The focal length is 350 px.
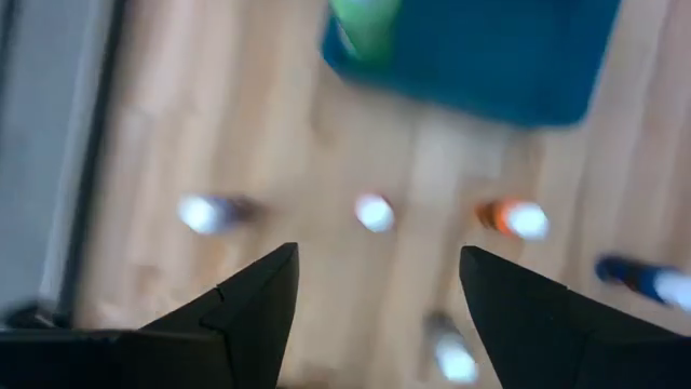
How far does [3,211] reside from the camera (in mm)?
410

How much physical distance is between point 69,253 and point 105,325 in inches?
3.74

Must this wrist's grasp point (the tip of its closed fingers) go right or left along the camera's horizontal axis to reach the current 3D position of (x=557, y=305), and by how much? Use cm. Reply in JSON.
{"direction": "right", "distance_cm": 3.1}

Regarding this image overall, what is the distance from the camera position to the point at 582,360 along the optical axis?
5.9 cm

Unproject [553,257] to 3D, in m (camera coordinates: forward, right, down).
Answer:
(0.380, 0.224, 0.066)

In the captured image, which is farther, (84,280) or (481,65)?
(84,280)

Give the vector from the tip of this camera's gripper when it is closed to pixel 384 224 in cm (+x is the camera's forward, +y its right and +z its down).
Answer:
(18.4, 2.0, 0.3)

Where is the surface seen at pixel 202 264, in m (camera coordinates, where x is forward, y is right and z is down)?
(0.404, -0.170, 0.077)

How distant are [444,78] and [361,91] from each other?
3.63 inches

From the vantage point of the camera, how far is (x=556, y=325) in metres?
0.064

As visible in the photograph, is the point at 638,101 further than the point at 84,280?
No

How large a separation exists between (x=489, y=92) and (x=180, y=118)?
0.349m

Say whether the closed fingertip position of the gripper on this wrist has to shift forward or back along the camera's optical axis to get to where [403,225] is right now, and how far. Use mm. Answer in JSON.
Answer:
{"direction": "forward", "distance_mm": 280}

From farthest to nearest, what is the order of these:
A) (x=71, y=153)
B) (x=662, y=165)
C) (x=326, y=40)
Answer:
(x=71, y=153) > (x=662, y=165) > (x=326, y=40)

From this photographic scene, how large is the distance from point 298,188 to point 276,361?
1.037ft

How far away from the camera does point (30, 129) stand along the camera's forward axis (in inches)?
15.87

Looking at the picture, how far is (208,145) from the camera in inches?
15.77

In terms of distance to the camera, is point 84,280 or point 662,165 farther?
point 84,280

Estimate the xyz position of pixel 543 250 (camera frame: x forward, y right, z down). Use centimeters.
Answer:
(38.1, 21.3, 5.8)

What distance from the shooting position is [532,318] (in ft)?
0.235

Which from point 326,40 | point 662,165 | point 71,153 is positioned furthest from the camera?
point 71,153

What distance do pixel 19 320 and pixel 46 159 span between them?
184 mm

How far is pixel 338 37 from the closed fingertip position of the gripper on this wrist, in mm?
274

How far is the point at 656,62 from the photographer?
0.368 meters

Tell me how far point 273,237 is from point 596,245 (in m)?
0.356

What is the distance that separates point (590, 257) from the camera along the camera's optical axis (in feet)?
1.237

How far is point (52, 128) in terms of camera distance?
1.313 feet
